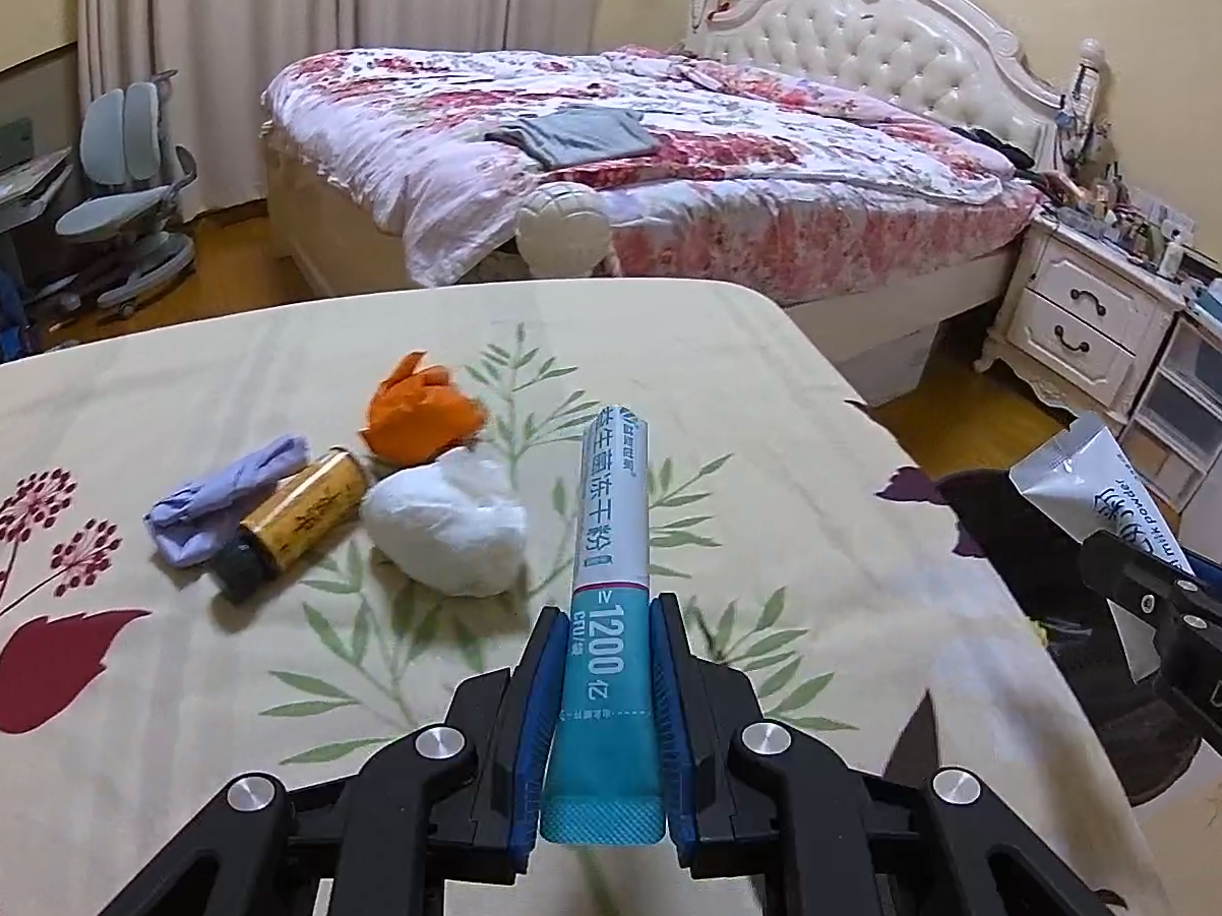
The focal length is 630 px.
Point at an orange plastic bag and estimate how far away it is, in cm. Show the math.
Location: (420, 416)
Edges: (377, 455), (453, 383)
Size in the image = √((453 - 377)² + (455 - 383)²) = 105 px
Physical size ≈ 4.0 cm
Depth = focal length · physical size / size in the image = 630 · 4.0 / 105 = 24.0 cm
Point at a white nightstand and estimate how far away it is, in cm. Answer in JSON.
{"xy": [1081, 328], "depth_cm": 137.1}
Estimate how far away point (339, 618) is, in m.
0.192
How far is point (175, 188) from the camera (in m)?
1.666
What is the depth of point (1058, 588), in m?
0.402
